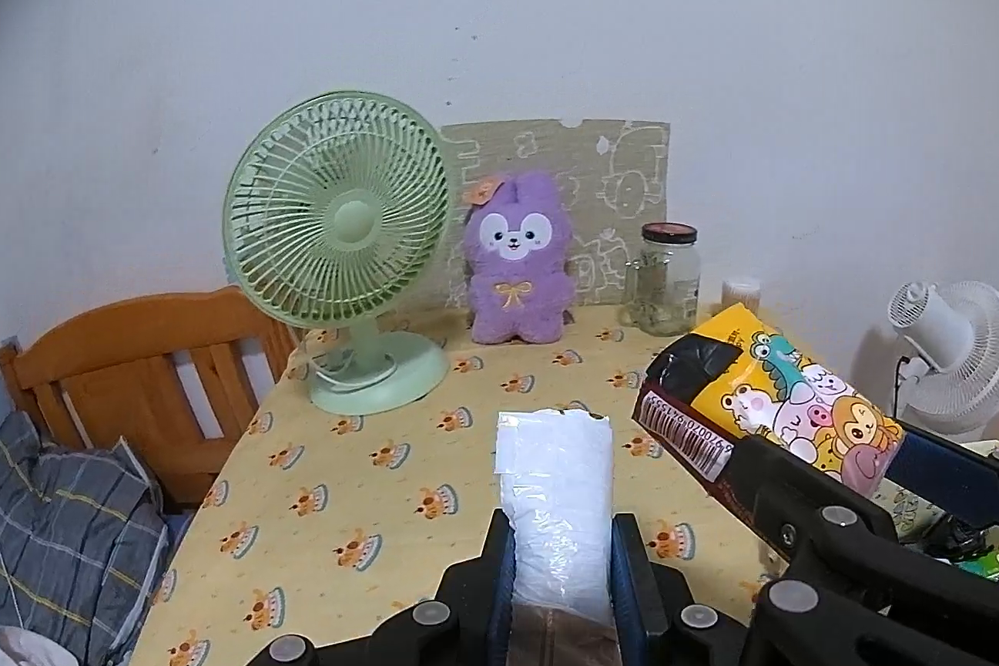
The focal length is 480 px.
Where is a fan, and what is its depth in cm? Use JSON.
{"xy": [337, 202], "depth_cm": 33.0}
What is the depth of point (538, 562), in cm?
10.4
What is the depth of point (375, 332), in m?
0.506
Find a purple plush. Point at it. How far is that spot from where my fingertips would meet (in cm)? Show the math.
Where the fingertips would meet: at (557, 525), depth ≈ 13.1 cm
Purple plush: at (517, 237), depth ≈ 55.8 cm
Ahead = object depth - fingertip depth = 55.8 - 13.1 = 42.7 cm
Right of the fingertips ≈ -5.1 cm
Down from the fingertips ≈ -23.6 cm
Distance = sqrt(ahead^2 + right^2 + down^2) = sqrt(42.7^2 + (-5.1)^2 + (-23.6)^2) = 49.1 cm
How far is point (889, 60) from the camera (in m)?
0.495
